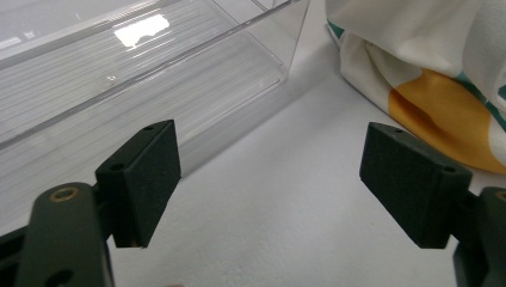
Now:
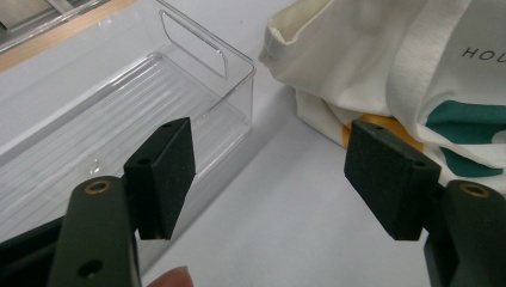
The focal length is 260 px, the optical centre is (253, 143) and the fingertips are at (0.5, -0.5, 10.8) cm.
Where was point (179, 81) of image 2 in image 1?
[213, 17]
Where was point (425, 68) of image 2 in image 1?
out of view
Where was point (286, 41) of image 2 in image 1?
out of view
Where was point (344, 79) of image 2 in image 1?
[410, 26]
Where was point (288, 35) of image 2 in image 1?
out of view
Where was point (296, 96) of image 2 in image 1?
[341, 50]
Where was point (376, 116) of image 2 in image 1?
[439, 75]
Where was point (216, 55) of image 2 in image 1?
out of view
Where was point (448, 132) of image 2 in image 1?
out of view
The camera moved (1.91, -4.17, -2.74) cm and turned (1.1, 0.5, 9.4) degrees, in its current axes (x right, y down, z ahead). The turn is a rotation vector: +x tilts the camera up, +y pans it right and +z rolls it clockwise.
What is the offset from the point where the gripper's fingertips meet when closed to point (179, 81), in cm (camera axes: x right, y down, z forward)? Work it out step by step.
Same point in image 1: (213, 17)
Lens distortion: small
With the camera's turn undone = (213, 17) rotated by (-1.1, -0.5, -9.4) degrees = (192, 31)
Disparity in y = 31 − 81 = -50 px
Pixels from centre = 31 − 143 = -112 px
Depth = (focal length × move down − pixels from centre × move ahead) / disparity = (260 × (-4.17) − (-112) × (-2.74)) / (-50) = (-1084.2 − 306.88) / (-50) = -1391.08 / (-50) = 27.8 cm
Right of the camera = (x − centre x) × depth / focal length = (179 − 253) × 27.8 / 260 = -7.9 cm
Down from the camera = (y − centre y) × depth / focal length = (81 − 143) × 27.8 / 260 = -6.6 cm
From the fingertips = (right, down, depth) − fingertips = (-7.9, -6.6, 27.8) − (0.5, -0.5, 10.8) = (-8.4, -6.1, 17.0) cm
Between the fingers? no
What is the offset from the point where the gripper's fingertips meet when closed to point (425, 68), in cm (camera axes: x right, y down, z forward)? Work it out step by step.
Same point in image 1: out of view, so can't triangulate
Depth by eye ≈ 15.3 cm
Right of the camera ≈ 10.3 cm
Down from the camera ≈ -4.5 cm
From the fingertips = (right, down, depth) − fingertips = (10.3, -4.5, 15.3) − (0.5, -0.5, 10.8) = (9.8, -4.0, 4.5) cm
Between the fingers? no
